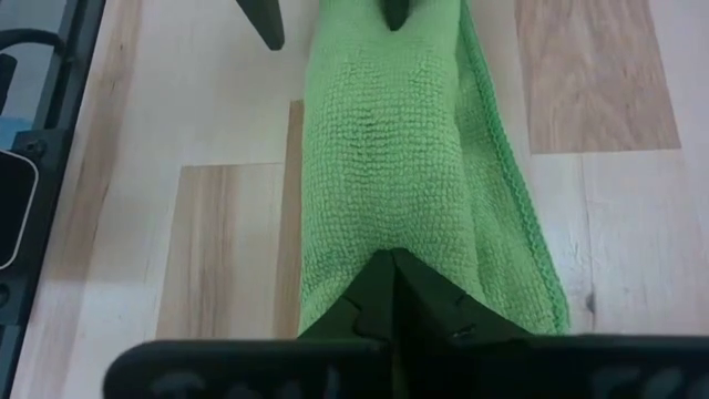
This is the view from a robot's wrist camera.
**Question:** In the wrist camera image, what side-to-side and up-down translation aligns the tool tip with the green towel located at <414, 183>?
a) 0.6 cm to the right, 2.4 cm down
b) 0.6 cm to the right, 2.4 cm up
**Answer:** b

